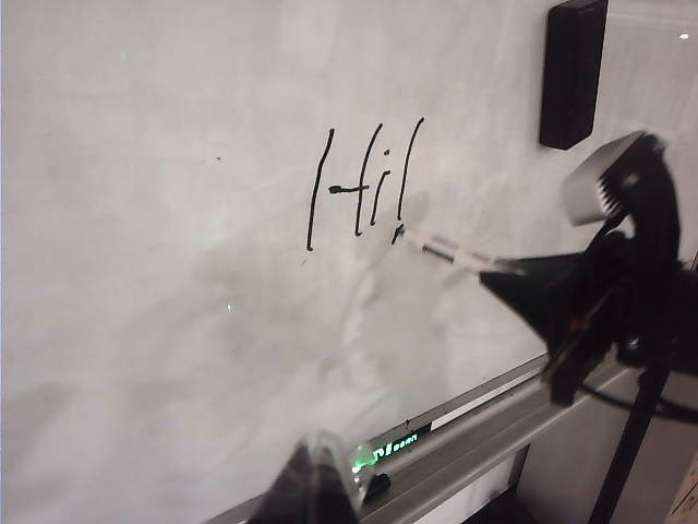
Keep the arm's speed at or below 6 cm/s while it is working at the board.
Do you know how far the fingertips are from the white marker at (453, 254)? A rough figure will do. Around 29 cm.
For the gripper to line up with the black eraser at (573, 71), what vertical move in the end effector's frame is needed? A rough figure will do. Up 2 cm.
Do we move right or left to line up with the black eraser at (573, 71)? Right.
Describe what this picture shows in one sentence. A dark robotic gripper holds a marker against a whiteboard with black handwriting on it, while a green-labelled marker sits in the tray below.
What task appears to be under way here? Writing on a whiteboard
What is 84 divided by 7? 84 divided by 7 is 12.
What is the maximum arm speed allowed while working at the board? The maximum arm speed allowed is 6 cm/s.
